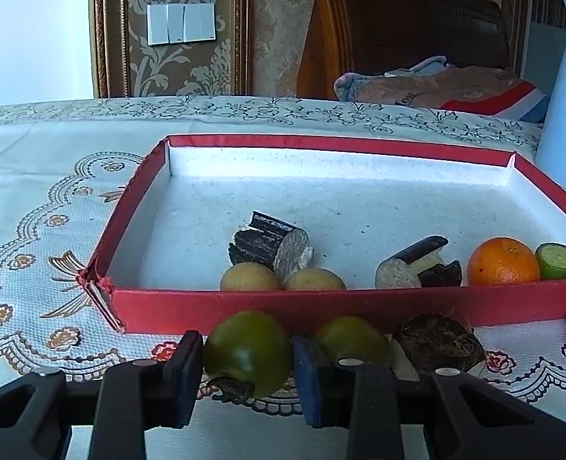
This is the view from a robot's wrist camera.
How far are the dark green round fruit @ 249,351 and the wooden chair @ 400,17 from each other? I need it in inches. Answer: about 60.0 inches
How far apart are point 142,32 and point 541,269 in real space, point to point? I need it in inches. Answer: about 33.8 inches
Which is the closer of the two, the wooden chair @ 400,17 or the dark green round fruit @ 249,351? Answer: the dark green round fruit
